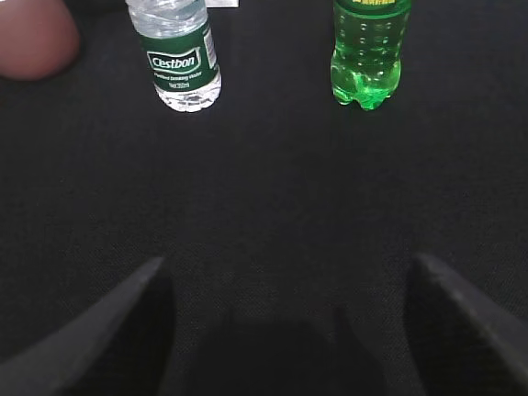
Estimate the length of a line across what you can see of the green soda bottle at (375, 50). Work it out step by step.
Real size: about 5.0 cm
Opposite edges: (335, 48), (398, 52)
Size in pixels = sqrt((398 - 335)^2 + (52 - 48)^2) = 63 px
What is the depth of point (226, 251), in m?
0.314
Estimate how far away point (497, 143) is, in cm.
35.9
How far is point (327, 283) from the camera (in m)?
0.297
